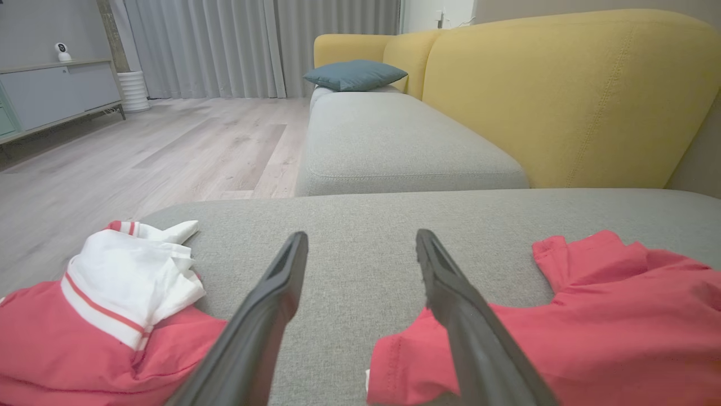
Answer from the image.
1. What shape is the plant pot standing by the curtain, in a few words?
Roughly cylindrical, with ridged sides
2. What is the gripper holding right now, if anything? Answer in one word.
Nothing
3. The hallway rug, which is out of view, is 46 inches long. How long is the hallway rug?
The hallway rug is 46 inches long.
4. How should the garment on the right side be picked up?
Pinch a raised fold of the fabric and lift it slowly so it doesn't snag or drag.
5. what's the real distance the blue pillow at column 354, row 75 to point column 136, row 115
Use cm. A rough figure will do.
234
